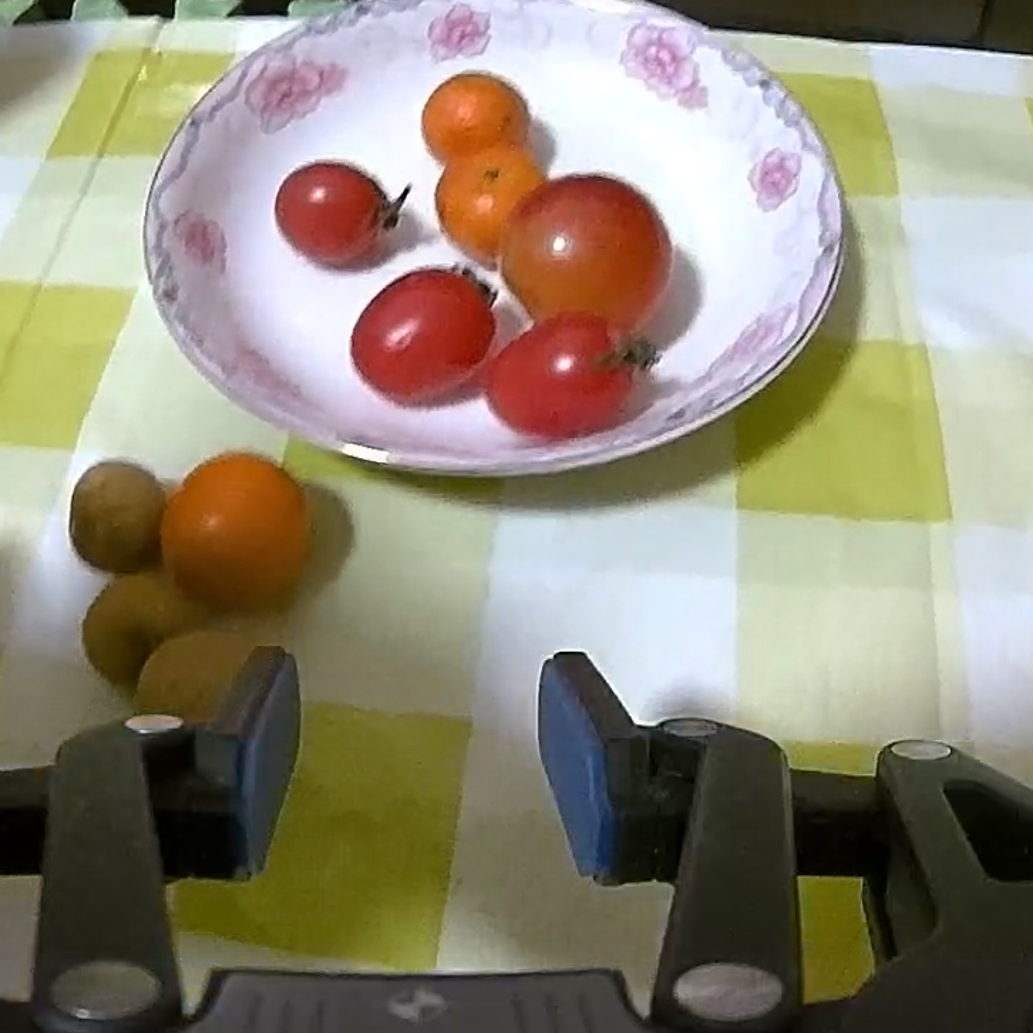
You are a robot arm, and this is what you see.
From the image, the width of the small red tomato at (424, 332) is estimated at 33 millimetres.
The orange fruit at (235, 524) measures 33 millimetres across.
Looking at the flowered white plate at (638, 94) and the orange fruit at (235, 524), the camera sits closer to the orange fruit.
